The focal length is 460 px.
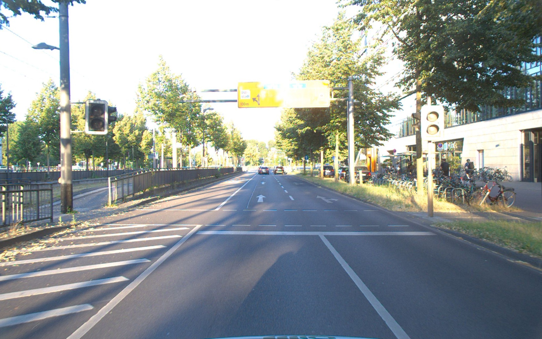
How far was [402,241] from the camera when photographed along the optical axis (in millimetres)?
9286

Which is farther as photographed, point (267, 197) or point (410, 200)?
point (267, 197)

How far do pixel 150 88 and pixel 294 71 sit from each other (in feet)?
47.1

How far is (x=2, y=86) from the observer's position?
46.5m

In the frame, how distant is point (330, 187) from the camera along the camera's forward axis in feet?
101

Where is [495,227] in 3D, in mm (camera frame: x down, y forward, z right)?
(1228, 9639, 4651)

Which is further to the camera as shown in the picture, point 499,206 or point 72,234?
point 499,206

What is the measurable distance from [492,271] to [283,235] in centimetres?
444

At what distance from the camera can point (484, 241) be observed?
9.06 meters

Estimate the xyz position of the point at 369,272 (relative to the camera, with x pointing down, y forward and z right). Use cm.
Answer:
(147, 666, 138)

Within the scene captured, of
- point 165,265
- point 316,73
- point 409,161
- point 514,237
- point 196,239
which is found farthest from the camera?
point 409,161

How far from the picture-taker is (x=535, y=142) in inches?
1279

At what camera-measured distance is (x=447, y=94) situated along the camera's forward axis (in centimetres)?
1666

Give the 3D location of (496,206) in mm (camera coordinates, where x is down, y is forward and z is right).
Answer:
(1351, 16335, 7906)

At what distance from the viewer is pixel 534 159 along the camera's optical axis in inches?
1283

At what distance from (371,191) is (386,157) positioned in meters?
49.3

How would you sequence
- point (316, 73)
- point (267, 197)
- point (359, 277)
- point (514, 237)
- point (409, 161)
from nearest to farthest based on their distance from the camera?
point (359, 277) → point (514, 237) → point (267, 197) → point (316, 73) → point (409, 161)

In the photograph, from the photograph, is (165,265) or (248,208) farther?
(248,208)

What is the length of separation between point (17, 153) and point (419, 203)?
54.7 metres

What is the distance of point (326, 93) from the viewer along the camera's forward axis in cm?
3169

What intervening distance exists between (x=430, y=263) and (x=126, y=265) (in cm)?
477

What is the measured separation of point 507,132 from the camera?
35339mm

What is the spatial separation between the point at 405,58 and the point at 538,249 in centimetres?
1005
